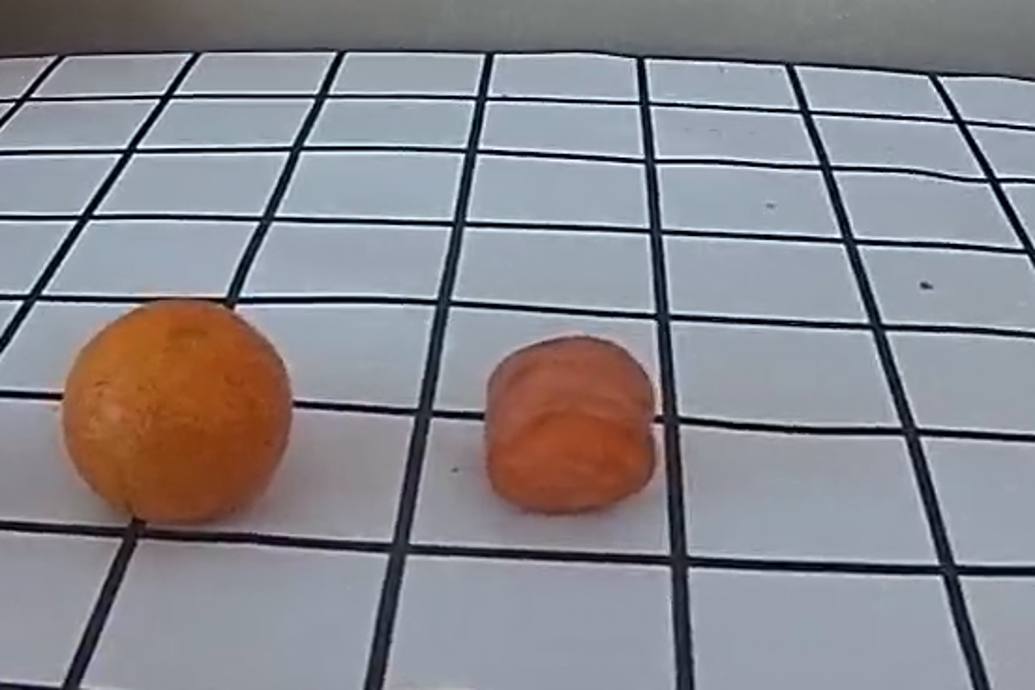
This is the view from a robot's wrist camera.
<question>In photo terms, if a rope tied to the larger orange fruit at (x=177, y=413) is pulled leftwards, does the larger orange fruit at (x=177, y=413) move away from the centre or toward the centre?</question>
<answer>away from the centre</answer>
<question>If the camera had to face the larger orange fruit at (x=177, y=413) squarely, which way would it rotate, left or right?</question>
<answer>left</answer>
